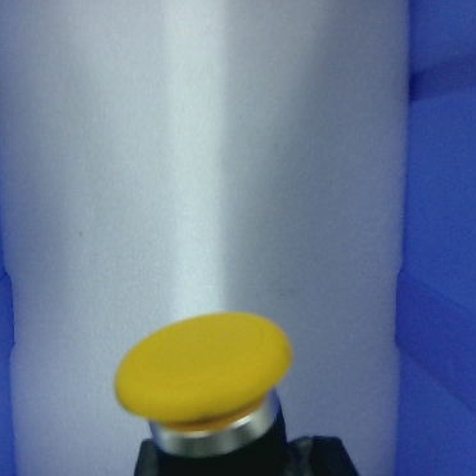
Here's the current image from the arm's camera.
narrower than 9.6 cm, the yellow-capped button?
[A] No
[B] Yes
[B] Yes
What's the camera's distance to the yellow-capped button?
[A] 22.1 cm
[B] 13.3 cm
[B] 13.3 cm
